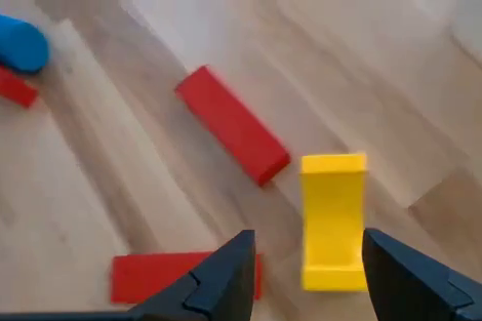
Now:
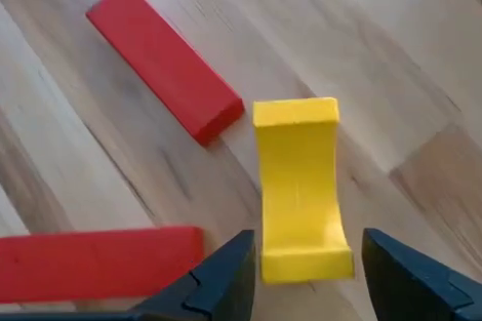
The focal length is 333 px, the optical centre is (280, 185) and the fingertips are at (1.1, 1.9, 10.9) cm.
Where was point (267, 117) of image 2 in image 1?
[311, 167]
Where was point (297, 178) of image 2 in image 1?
[334, 214]
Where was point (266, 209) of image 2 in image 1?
[308, 237]
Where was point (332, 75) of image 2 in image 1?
[362, 130]
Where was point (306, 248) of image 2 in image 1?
[338, 266]
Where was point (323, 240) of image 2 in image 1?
[352, 260]
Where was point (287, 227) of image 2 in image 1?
[324, 249]
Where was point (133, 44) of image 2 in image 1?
[210, 113]
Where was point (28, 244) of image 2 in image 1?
[133, 261]
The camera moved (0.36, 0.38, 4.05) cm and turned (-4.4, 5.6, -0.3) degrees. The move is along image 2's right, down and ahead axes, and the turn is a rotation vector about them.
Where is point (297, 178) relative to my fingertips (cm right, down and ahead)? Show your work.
Match in image 1: (334, 214)
Lens distortion: small
Without the rotation = (334, 214) rotated by (4.4, -5.6, 0.3) degrees = (301, 188)
Shift in y = 188 - 178 = 10 px
Pixels from centre = 188 - 185 = 3 px
Depth = (focal length * move down - pixels from centre * move ahead) / shift = (333 * 0.38 - 3 * 4.05) / 10 = (126.54 - 12.15) / 10 = 114.39 / 10 = 11.4 cm
Right of the camera = (x - centre x) * depth / focal length = (297 - 280) * 11.4 / 333 = 0.6 cm
Down from the camera = (y - centre y) * depth / focal length = (178 - 185) * 11.4 / 333 = -0.2 cm
From the fingertips = (right, down, depth) - fingertips = (0.6, -0.2, 11.4) - (1.1, 1.9, 10.9) = (-0.5, -2.1, 0.5) cm
Between the fingers? maybe
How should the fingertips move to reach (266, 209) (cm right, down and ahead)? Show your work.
Match in image 1: (308, 237)
Lens distortion: small
Without the rotation = (308, 237) rotated by (4.4, -5.6, 0.3) degrees = (275, 211)
Shift in x = 275 - 266 = 9 px, too small to triangulate
Estimated depth: about 12.1 cm
Right of the camera = (x - centre x) * depth / focal length = (266 - 280) * 12.1 / 333 = -0.5 cm
Down from the camera = (y - centre y) * depth / focal length = (209 - 185) * 12.1 / 333 = 0.9 cm
From the fingertips = (right, down, depth) - fingertips = (-0.5, 0.9, 12.1) - (1.1, 1.9, 10.9) = (-1.6, -1.0, 1.2) cm
Between the fingers? maybe
